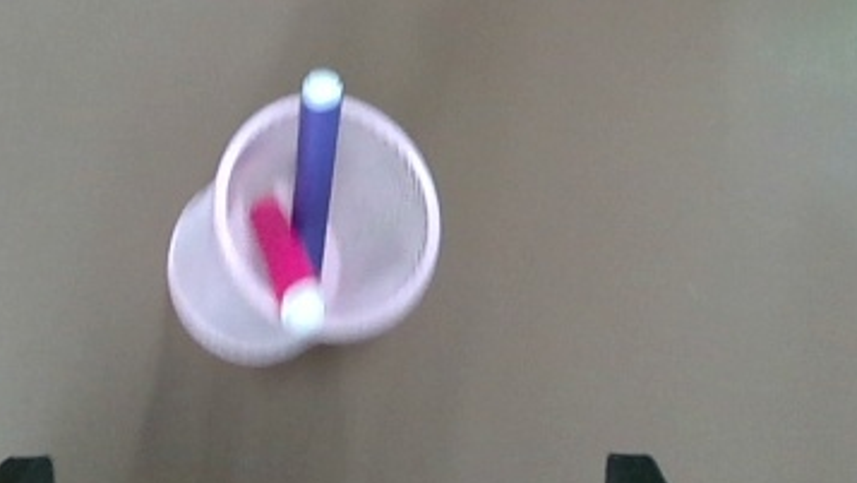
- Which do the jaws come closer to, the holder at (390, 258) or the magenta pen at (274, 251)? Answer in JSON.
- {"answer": "magenta pen"}
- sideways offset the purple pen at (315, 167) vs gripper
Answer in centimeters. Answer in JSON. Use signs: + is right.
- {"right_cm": -1.7}
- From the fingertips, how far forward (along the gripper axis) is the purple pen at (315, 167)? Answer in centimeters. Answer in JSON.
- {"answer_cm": 17.7}
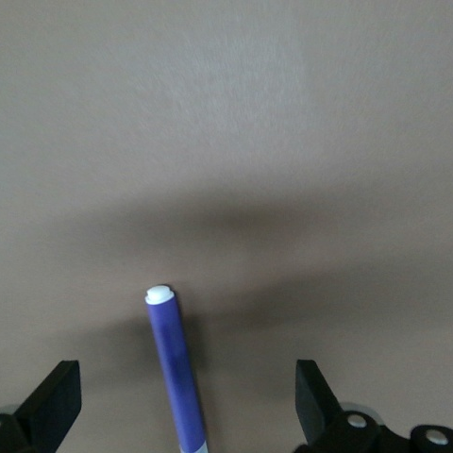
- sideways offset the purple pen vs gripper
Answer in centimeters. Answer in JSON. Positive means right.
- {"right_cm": -1.0}
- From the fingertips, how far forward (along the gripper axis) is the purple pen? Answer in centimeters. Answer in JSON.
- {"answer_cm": 2.9}
